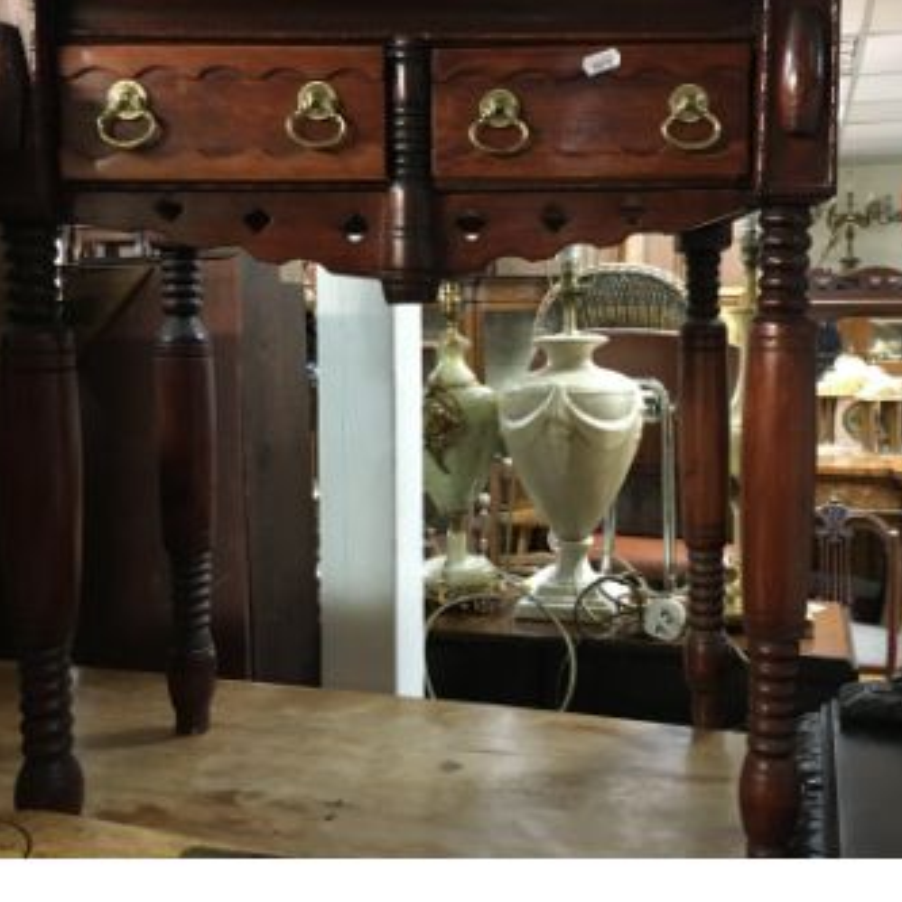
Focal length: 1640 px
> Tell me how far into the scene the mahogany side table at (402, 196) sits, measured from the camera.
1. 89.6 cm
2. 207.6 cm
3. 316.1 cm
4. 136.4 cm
4
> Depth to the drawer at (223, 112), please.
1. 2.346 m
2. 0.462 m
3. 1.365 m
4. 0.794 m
3
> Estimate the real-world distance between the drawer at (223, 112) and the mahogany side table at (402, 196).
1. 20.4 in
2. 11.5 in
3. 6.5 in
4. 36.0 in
3
